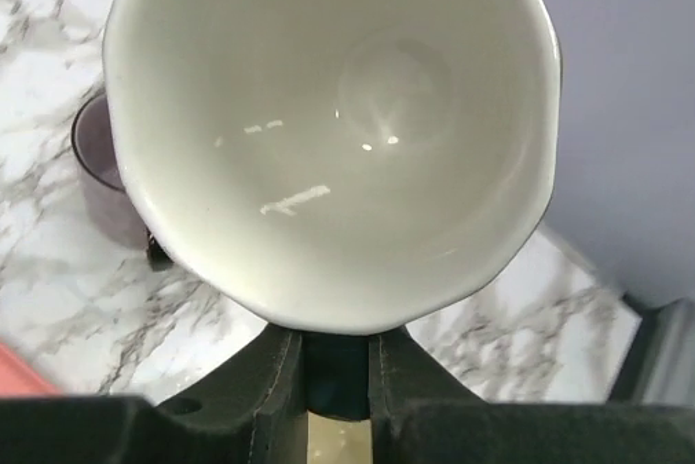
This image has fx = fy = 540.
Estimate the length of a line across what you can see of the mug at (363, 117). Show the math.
True span ≈ 7.6 cm
Edges: (113, 117), (556, 117)
Span in pixels = 556 − 113 = 443 px
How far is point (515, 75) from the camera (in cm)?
9.1
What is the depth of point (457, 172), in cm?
10.6
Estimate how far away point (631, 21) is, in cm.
43.5
